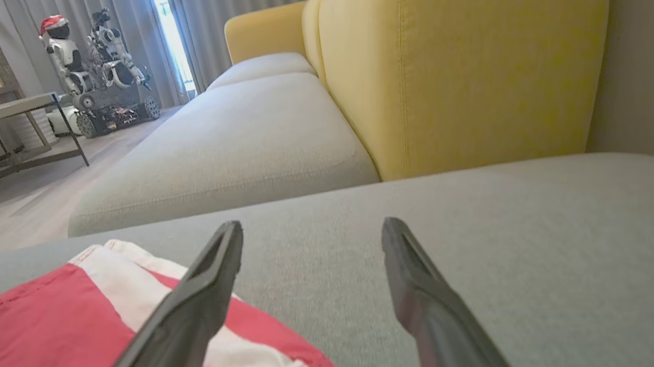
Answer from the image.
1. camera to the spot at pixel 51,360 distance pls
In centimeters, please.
The depth is 18.5cm.
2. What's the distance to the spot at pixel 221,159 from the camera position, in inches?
It's 24.4in away.
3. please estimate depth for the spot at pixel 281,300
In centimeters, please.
Looks like 23.3cm.
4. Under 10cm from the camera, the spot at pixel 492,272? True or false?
false
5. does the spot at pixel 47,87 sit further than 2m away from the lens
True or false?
true
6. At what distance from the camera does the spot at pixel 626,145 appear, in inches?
19.6in, roughly.
